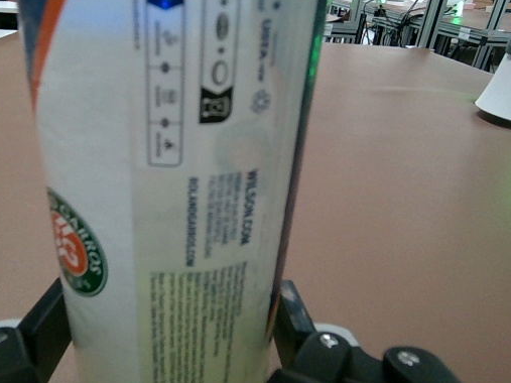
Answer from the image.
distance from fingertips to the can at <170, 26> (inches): 5.1
